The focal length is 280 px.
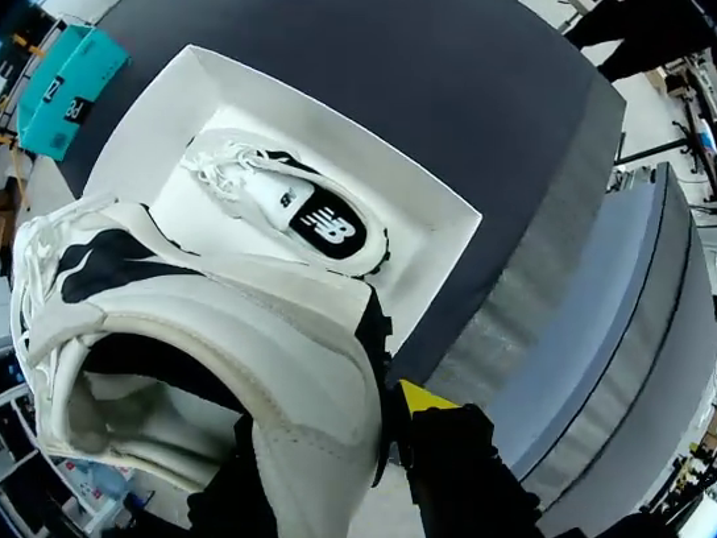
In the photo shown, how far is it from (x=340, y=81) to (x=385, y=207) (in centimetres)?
20.9

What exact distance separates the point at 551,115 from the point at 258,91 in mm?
476

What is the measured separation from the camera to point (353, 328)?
4.10 inches

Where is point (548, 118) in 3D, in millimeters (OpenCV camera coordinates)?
(336, -273, 355)

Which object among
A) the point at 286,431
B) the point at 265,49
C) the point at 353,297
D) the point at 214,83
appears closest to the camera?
the point at 286,431

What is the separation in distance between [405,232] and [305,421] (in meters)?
0.306

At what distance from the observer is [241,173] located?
0.264 metres

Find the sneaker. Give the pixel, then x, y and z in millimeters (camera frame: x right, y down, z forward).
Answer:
[198,335], at (-44, 18, 66)

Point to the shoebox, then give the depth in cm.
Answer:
(440,230), 30.6 cm

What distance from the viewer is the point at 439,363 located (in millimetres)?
357

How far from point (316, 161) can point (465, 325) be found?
0.298m

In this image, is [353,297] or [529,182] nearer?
[353,297]

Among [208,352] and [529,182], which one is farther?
[529,182]

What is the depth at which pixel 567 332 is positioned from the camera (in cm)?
36.7

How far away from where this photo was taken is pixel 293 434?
0.062 meters

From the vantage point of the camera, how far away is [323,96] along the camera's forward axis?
0.344 metres

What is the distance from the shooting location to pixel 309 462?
0.062 m

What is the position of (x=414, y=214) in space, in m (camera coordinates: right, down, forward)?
(0.067, -0.066, 0.326)

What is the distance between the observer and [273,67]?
33.9 cm
